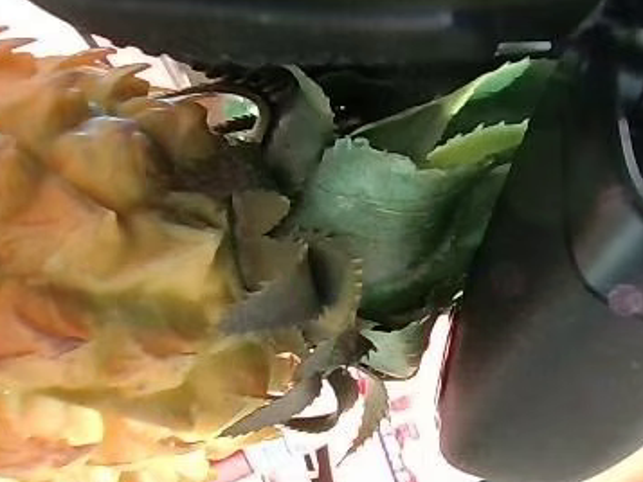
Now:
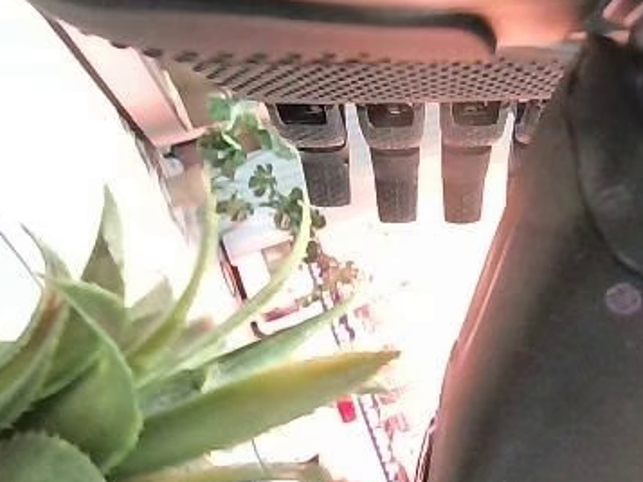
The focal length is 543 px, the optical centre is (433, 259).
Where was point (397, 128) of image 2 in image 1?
hidden
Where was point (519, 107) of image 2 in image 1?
hidden
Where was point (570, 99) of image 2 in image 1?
on the gripper
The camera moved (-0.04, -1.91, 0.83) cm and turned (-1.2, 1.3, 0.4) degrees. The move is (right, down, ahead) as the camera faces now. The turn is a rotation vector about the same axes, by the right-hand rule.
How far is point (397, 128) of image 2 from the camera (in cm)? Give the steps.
Same point in image 1: hidden, so can't triangulate
Depth ≈ 15.0 cm
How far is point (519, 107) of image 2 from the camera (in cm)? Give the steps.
Same point in image 1: hidden, so can't triangulate
Depth ≈ 12.6 cm
